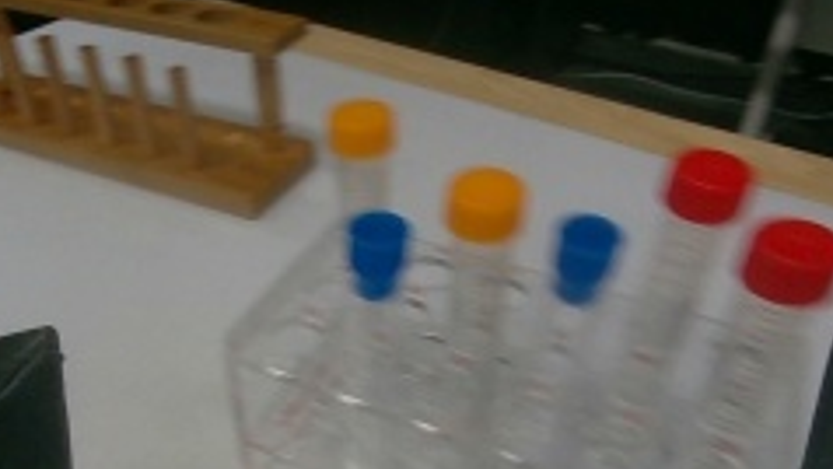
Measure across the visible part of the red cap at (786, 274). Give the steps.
Real span ≈ 2.0 cm
Edge pixels: (772, 303), (813, 221)
Span in the image = √((813 - 772)² + (303 - 221)²) = 92 px
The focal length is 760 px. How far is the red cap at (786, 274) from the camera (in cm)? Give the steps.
Distance = focal length × real span / span in the image = 760 × 2.0 / 92 = 16.5 cm
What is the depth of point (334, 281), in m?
0.254
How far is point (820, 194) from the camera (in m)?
0.452
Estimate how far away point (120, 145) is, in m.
0.434
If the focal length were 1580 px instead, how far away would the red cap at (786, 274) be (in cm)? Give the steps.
Distance = focal length × real span / span in the image = 1580 × 2.0 / 92 = 34.3 cm
